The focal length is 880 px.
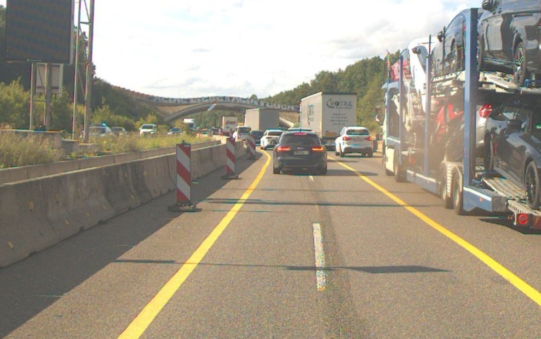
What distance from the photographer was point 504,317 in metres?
7.19

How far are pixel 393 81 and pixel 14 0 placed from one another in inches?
517

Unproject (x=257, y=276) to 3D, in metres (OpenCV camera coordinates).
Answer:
(-0.14, 1.05, 9.31)

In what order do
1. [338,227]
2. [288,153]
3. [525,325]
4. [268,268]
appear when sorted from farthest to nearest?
[288,153], [338,227], [268,268], [525,325]

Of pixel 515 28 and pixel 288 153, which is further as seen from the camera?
pixel 288 153

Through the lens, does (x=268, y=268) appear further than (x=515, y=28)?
No

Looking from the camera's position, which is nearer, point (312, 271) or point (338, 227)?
point (312, 271)

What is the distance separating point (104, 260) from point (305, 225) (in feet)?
14.6

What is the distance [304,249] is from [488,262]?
238 cm

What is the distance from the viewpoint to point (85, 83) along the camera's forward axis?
23342 mm

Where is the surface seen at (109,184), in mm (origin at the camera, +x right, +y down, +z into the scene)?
(-2757, 231, 15453)

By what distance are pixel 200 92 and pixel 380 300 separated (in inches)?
372

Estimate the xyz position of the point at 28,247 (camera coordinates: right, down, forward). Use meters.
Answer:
(-2.80, 0.85, 10.51)

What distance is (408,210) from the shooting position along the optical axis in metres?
16.8

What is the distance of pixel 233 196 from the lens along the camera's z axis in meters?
20.2

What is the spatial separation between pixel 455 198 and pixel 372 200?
8.60 ft

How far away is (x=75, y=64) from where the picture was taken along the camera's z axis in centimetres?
1914

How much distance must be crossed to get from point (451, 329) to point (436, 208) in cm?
1079

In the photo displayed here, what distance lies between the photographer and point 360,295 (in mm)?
8134

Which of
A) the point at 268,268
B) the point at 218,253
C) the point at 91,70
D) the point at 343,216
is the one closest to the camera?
the point at 268,268

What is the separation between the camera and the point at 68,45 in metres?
18.9

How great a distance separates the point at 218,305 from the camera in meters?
7.84

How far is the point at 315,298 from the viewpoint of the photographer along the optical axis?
806 centimetres
